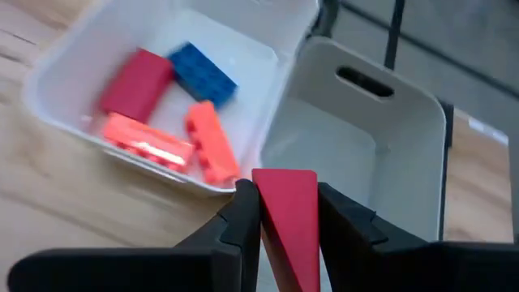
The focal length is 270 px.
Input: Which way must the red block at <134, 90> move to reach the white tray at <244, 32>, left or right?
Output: Right
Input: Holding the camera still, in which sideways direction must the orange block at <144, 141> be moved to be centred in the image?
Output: Right
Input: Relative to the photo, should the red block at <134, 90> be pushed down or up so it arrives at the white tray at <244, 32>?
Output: Up
